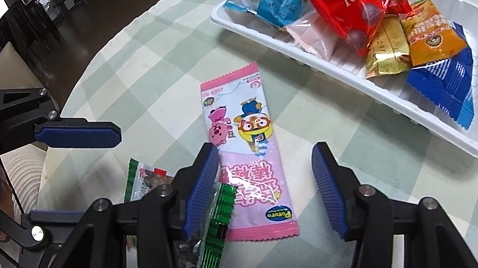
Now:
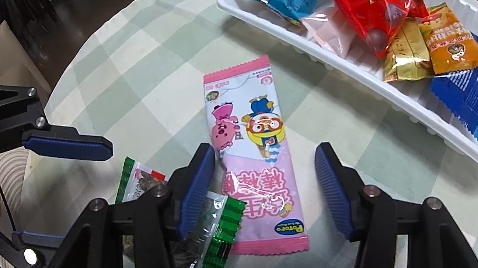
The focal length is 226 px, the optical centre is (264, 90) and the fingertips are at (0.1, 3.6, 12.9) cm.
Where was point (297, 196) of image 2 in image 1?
[285, 185]
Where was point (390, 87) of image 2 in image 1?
[371, 83]
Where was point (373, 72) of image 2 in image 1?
[356, 70]
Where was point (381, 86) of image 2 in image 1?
[361, 83]
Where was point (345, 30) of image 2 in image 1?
[328, 33]
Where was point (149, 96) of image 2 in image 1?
[154, 106]
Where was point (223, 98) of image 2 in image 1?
[218, 103]
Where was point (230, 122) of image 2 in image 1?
[223, 123]
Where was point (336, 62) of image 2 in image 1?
[316, 64]
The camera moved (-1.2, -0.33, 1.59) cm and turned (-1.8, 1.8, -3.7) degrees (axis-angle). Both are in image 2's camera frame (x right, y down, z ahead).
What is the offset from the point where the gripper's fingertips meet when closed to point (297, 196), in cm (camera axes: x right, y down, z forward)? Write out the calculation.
Match in image 1: (285, 185)
Lens distortion: too large to triangulate
Depth by eye ≈ 10.4 cm
Right of the camera ≈ 1.7 cm
Down from the camera ≈ 5.4 cm
Offset = (right, down, depth) - fingertips = (1.7, 5.4, 10.4) - (0.1, 3.6, 12.9) = (1.6, 1.8, -2.5) cm
If I closed now, would that point be between the fingertips? maybe
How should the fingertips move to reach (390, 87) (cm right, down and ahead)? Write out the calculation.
Match in image 1: (371, 83)
Lens distortion: too large to triangulate
Depth by eye ≈ 11.0 cm
Right of the camera ≈ 6.9 cm
Down from the camera ≈ -0.2 cm
Offset = (right, down, depth) - fingertips = (6.9, -0.2, 11.0) - (0.1, 3.6, 12.9) = (6.8, -3.8, -1.9) cm
If I closed now, would that point be between the fingertips? no
